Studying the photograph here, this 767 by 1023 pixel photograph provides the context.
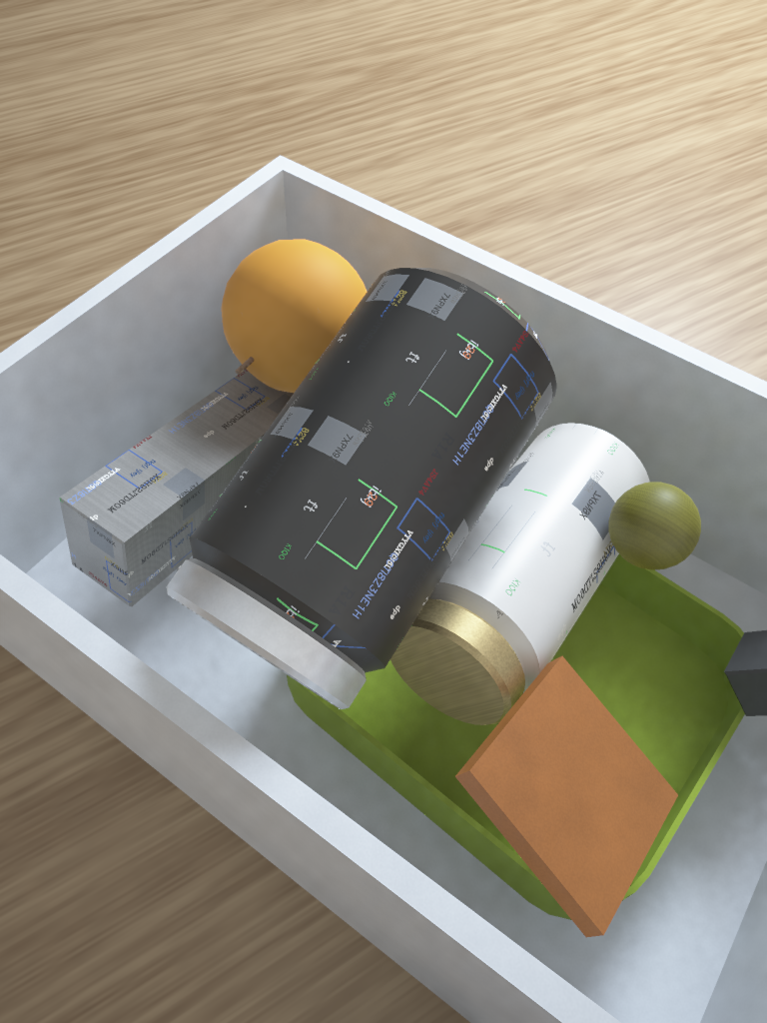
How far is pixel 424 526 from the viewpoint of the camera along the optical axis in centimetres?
27.0

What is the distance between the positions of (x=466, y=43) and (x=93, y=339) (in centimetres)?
55.5

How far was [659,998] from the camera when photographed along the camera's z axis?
0.33 metres

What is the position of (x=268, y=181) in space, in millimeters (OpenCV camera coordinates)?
(-59, -170, 425)

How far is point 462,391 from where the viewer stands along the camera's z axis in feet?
0.90

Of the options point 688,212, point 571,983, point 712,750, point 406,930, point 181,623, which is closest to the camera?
point 406,930

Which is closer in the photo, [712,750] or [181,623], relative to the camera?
[712,750]

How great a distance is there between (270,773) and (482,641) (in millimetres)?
89

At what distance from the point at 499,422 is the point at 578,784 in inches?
5.05

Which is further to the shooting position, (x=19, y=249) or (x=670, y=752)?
(x=19, y=249)

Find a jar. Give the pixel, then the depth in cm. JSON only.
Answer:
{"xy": [370, 480], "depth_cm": 26.2}

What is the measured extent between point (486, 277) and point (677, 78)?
481 mm

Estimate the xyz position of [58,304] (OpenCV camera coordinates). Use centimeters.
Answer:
(-21.2, -13.5, 54.0)

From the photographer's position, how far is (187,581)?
0.27 meters

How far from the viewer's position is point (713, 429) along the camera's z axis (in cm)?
37.8

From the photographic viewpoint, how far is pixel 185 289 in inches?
16.29

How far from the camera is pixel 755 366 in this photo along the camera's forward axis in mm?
532

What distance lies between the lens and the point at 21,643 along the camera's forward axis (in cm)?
35.2
